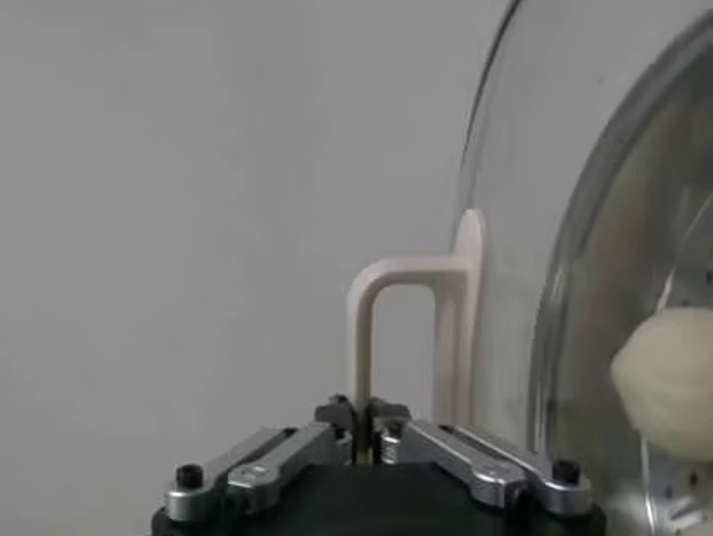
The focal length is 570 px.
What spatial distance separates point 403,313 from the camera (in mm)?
559

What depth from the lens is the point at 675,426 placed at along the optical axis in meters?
0.273

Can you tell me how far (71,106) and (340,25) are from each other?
0.265m

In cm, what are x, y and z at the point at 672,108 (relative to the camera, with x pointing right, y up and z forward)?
(15.4, 7.8, 28.5)

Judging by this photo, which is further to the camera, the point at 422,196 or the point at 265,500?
the point at 422,196

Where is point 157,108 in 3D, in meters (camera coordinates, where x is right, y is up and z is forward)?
(-0.188, 0.150, 0.528)

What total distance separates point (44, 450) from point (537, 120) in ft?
1.938

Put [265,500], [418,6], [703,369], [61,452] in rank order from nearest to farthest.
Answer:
[265,500] < [703,369] < [418,6] < [61,452]

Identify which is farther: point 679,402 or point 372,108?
point 372,108

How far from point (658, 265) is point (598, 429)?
0.332 feet

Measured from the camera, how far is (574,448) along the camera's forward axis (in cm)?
34.2

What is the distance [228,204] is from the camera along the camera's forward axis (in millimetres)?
541

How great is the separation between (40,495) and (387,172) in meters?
0.489

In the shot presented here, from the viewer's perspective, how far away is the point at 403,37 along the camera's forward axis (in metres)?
0.528

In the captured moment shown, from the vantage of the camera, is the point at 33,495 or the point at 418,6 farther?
the point at 33,495

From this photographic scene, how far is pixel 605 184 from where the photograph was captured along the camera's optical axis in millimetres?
319

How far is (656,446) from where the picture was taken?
319 mm

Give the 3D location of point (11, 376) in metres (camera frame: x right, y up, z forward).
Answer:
(-0.351, -0.109, 0.555)

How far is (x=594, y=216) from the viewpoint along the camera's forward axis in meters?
0.327

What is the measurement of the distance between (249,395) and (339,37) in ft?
1.163

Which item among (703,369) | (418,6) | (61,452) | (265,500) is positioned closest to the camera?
(265,500)

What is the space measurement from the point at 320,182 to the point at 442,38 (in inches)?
6.81

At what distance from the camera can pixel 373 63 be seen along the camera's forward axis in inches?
20.85
